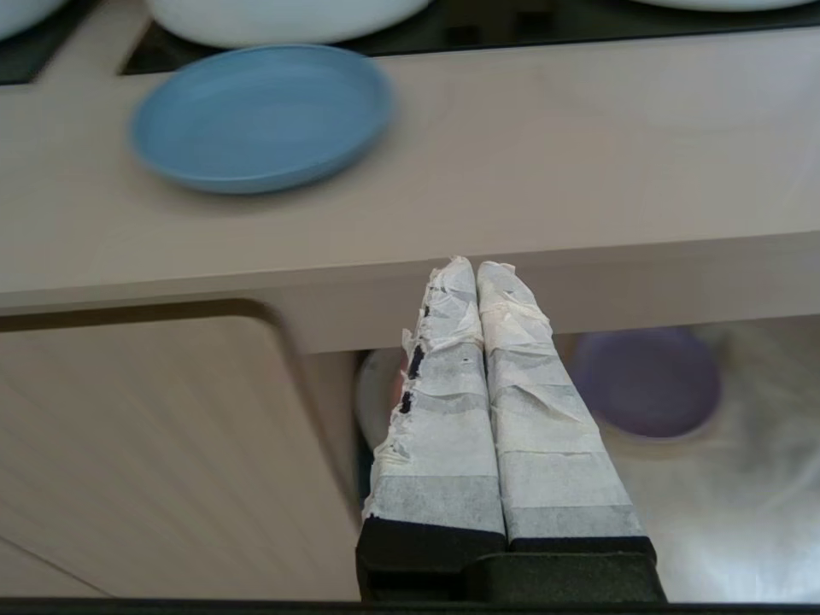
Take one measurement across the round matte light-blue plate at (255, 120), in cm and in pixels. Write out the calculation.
Physical size ≈ 19.0 cm
Opposite edges: (132, 141), (392, 97)
Apparent size = √((392 − 132)² + (141 − 97)²) = 264 px
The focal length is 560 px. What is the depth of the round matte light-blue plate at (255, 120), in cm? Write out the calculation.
Depth = focal length × physical size / apparent size = 560 × 19.0 / 264 = 40.3 cm
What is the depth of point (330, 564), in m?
0.745
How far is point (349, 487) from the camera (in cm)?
64.0
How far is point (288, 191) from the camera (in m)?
0.383
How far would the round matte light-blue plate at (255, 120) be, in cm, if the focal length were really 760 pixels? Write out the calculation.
Depth = focal length × physical size / apparent size = 760 × 19.0 / 264 = 54.7 cm
